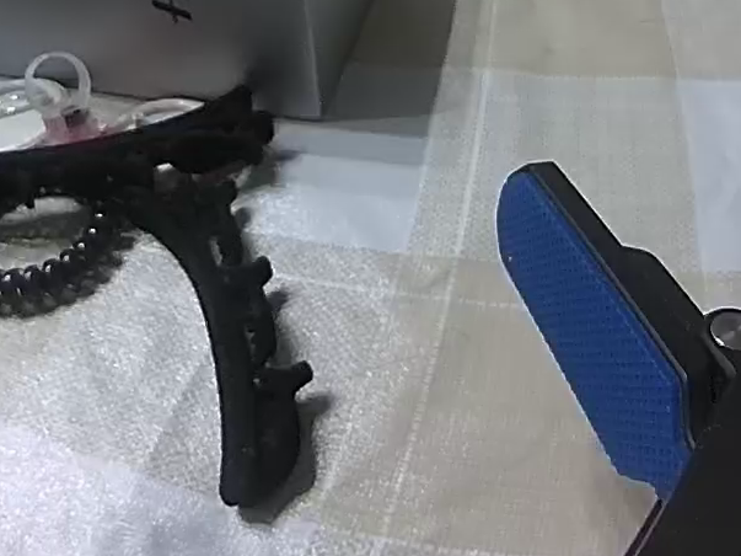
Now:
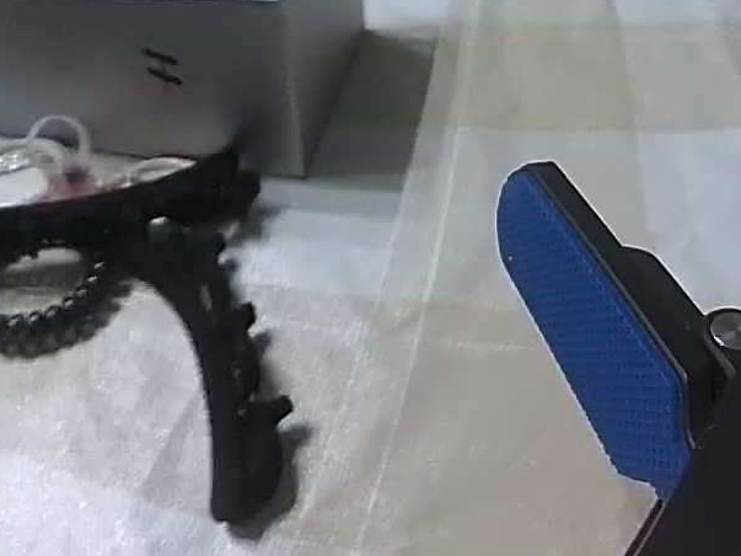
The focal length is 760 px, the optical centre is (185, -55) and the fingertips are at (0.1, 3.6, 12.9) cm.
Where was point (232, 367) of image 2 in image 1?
[245, 330]
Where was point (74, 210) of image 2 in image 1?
[74, 156]
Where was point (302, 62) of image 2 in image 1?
out of view
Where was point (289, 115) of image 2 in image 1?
[306, 52]
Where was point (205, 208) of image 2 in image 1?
[216, 153]
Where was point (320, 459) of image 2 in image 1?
[342, 433]
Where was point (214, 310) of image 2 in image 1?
[225, 267]
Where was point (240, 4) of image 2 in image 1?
out of view
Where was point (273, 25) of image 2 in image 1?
out of view
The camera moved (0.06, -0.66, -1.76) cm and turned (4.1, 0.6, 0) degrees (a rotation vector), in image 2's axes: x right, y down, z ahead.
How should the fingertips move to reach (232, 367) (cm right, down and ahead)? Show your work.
Match in image 1: (245, 330)
Lens distortion: too large to triangulate
Depth: about 16.3 cm
Right of the camera: about 1.1 cm
Down from the camera: about 10.2 cm
Offset = (right, down, depth) - fingertips = (1.1, 10.2, 16.3) - (0.1, 3.6, 12.9) = (1.0, 6.6, 3.4) cm
Would closing now pinch that exact spot? no
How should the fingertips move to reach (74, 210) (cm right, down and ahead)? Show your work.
Match in image 1: (74, 156)
Lens distortion: too large to triangulate
Depth: about 21.3 cm
Right of the camera: about -3.3 cm
Down from the camera: about 7.8 cm
Offset = (right, down, depth) - fingertips = (-3.3, 7.8, 21.3) - (0.1, 3.6, 12.9) = (-3.4, 4.2, 8.4) cm
Would closing now pinch that exact spot? no
